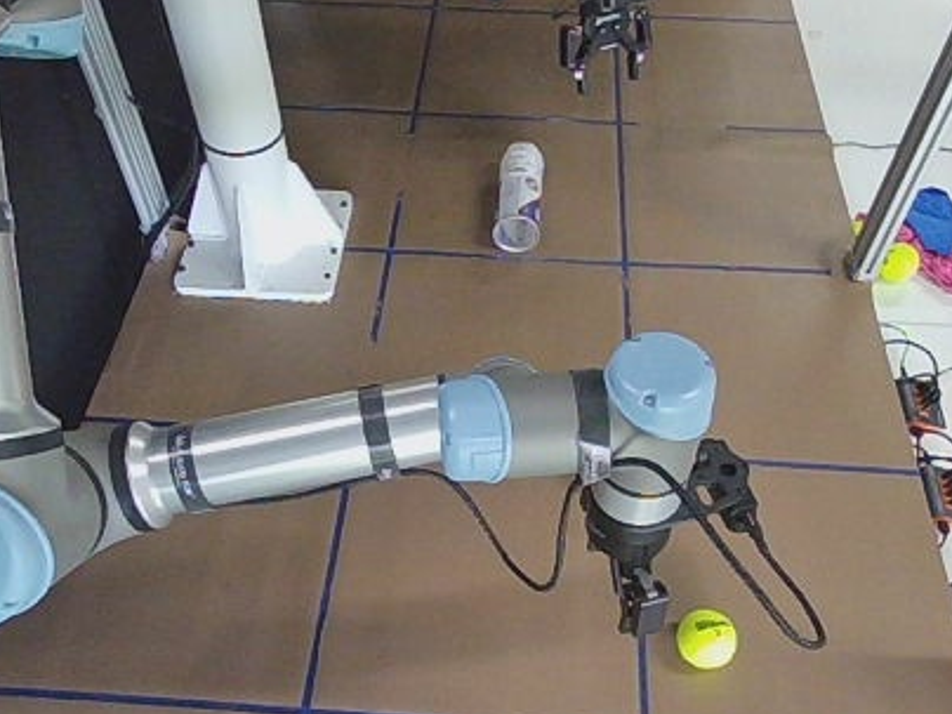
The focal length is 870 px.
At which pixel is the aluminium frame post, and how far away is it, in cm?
(934, 128), 120.0 cm
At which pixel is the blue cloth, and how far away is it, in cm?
(936, 220), 164.8 cm
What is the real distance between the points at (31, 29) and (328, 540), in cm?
67.3
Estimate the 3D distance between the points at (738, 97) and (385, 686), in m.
1.38
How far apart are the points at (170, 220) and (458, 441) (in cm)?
103.6
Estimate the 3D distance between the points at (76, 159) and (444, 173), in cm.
61.7
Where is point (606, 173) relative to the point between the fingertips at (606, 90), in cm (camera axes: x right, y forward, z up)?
3.7, 23.5, -5.0
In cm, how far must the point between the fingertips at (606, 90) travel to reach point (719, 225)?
31.5
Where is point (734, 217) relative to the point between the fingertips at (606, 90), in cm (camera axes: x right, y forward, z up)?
24.8, 15.5, -15.6
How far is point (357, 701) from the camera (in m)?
1.03
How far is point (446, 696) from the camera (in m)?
1.03
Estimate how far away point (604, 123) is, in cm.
169.7
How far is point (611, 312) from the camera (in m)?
1.40
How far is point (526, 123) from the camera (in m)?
1.69
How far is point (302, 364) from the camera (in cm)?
133.6
